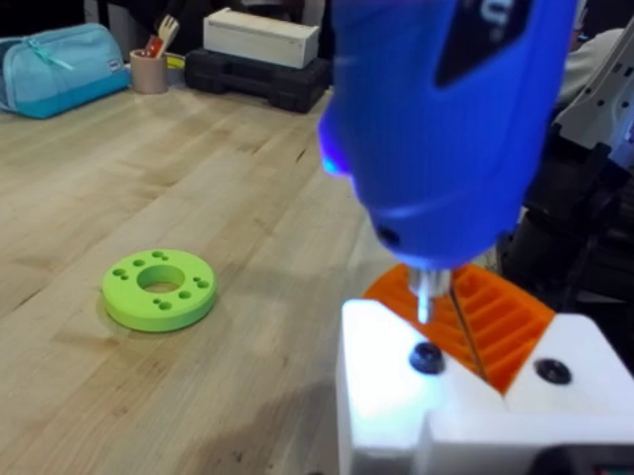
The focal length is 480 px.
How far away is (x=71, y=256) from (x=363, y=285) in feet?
0.868

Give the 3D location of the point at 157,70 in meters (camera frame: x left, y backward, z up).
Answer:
(0.255, -0.777, 0.268)

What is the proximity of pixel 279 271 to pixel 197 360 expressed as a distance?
131 millimetres

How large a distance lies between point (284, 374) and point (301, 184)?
0.311 m

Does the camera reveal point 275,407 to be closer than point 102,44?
Yes

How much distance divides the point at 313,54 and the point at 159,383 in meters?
0.708

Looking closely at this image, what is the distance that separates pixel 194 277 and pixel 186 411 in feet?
0.386

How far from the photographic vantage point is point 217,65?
2.670ft

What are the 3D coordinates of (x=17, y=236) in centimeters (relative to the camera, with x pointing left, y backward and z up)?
(27.1, -43.9, 0.0)

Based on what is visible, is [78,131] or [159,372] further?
[78,131]

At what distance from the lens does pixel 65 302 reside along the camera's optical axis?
379 millimetres

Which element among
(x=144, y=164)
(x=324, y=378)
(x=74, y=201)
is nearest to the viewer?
(x=324, y=378)

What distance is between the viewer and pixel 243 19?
84.5cm

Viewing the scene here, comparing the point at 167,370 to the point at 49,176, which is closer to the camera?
the point at 167,370

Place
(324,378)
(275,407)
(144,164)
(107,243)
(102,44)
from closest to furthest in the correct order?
(275,407)
(324,378)
(107,243)
(144,164)
(102,44)

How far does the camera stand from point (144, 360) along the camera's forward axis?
344mm

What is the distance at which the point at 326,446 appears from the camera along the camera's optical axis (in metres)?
0.307

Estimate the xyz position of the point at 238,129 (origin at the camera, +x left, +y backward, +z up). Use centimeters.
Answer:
(11.8, -72.4, 16.1)

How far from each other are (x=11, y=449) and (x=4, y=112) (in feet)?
1.735

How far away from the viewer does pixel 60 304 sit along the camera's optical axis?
1.238 ft

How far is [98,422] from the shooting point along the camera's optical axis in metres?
0.298

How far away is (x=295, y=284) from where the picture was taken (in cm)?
44.2

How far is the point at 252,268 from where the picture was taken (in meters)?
0.452
